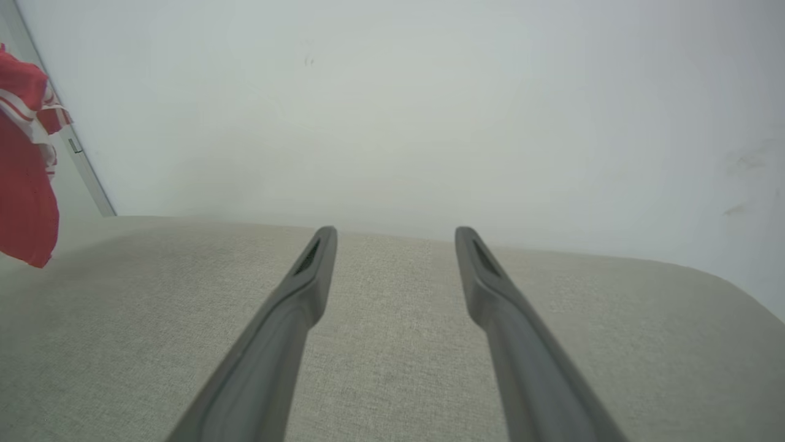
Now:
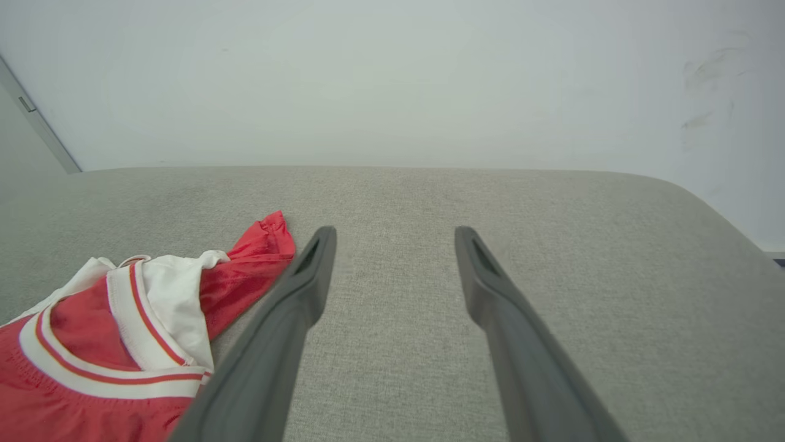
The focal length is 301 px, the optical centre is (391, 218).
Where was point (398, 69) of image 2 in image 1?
[430, 146]
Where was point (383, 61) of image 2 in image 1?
[416, 138]
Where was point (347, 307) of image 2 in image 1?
[373, 423]
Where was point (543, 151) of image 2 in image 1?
[575, 232]
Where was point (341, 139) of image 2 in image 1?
[369, 207]
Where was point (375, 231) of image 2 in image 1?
[404, 323]
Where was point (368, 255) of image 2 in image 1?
[396, 355]
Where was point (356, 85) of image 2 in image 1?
[388, 158]
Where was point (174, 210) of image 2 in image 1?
[200, 278]
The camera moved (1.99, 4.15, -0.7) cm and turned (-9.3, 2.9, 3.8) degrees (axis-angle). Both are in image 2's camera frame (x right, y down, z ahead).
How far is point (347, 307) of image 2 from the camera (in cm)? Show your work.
Match in image 1: (373, 423)
Lens distortion: small
Corrected for the turn = (373, 423) rotated by (9.3, -2.9, -3.8) degrees = (371, 360)
Parallax in y = 360 - 307 = 53 px
Pixels from centre = 360 - 218 = 142 px
Depth = (focal length * move down - pixels from centre * move ahead) / parallax = (301 * 4.15 - 142 * (-0.7)) / 53 = (1249.15 - (-99.4)) / 53 = 1348.55 / 53 = 25.4 cm
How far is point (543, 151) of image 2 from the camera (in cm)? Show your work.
Match in image 1: (575, 232)
Lens distortion: small
Corrected for the turn = (575, 232) rotated by (9.3, -2.9, -3.8) degrees = (555, 172)
Parallax in y = 172 - 151 = 21 px
Pixels from centre = 172 - 218 = -46 px
Depth = (focal length * move down - pixels from centre * move ahead) / parallax = (301 * 4.15 - (-46) * (-0.7)) / 21 = (1249.15 - 32.2) / 21 = 1216.95 / 21 = 58.0 cm
